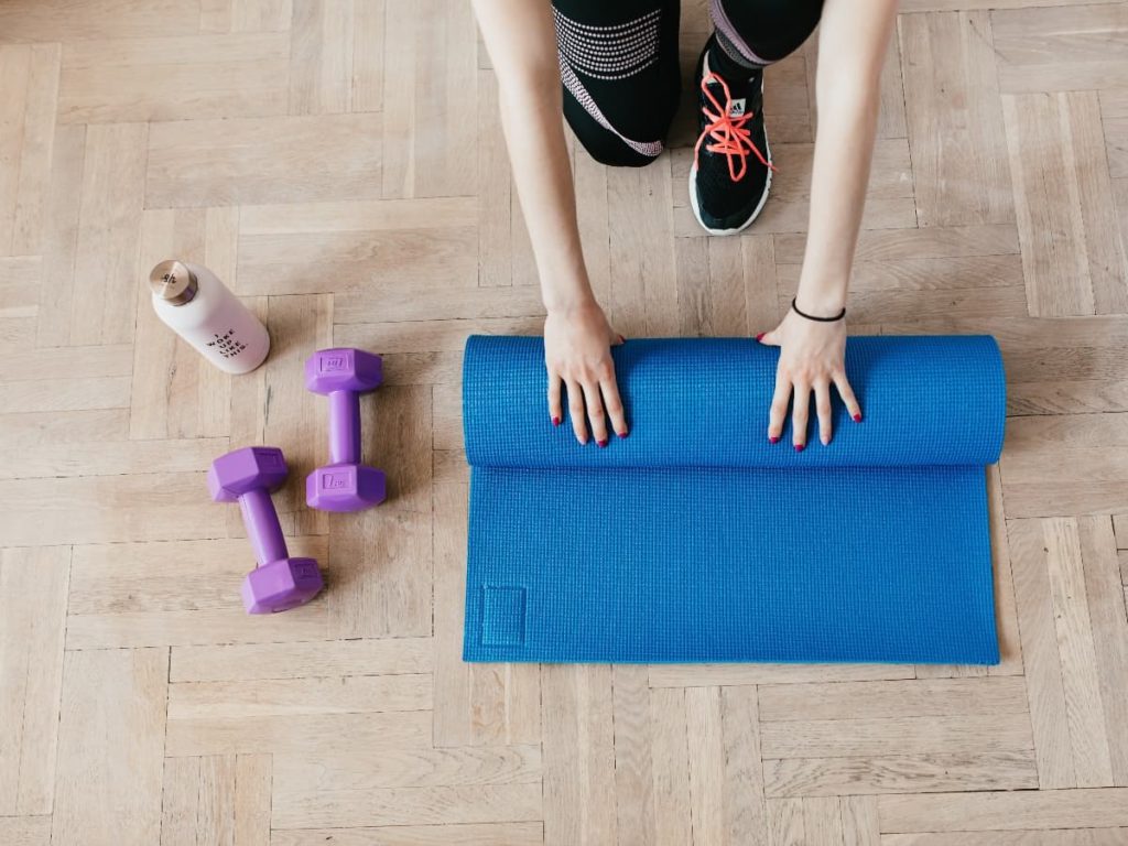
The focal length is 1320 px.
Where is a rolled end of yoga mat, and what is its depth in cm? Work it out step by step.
Pixel: (738, 403)
Edge pixels: (463, 412), (1004, 403)
Apparent span = √((1004 - 463)² + (412 - 403)²) = 541 px
True span ≈ 58.6 cm
Distance = focal length · true span / apparent span = 1320 · 58.6 / 541 = 143.0 cm
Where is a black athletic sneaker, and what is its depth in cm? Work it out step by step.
Pixel: (727, 150)
Edge pixels: (714, 35), (730, 234)
Apparent span = √((730 - 714)² + (234 - 35)²) = 200 px
True span ≈ 23.9 cm
Distance = focal length · true span / apparent span = 1320 · 23.9 / 200 = 157.7 cm
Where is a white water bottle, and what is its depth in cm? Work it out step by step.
Pixel: (208, 316)
Edge pixels: (153, 268), (261, 364)
Apparent span = √((261 - 153)² + (364 - 268)²) = 144 px
True span ≈ 16.1 cm
Distance = focal length · true span / apparent span = 1320 · 16.1 / 144 = 147.6 cm
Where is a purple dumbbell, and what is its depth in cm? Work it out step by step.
Pixel: (264, 529)
Edge pixels: (238, 449), (288, 609)
Apparent span = √((288 - 238)² + (609 - 449)²) = 168 px
True span ≈ 19.1 cm
Distance = focal length · true span / apparent span = 1320 · 19.1 / 168 = 150.1 cm
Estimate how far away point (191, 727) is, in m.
1.518
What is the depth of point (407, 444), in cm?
158.4
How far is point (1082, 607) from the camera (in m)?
1.509
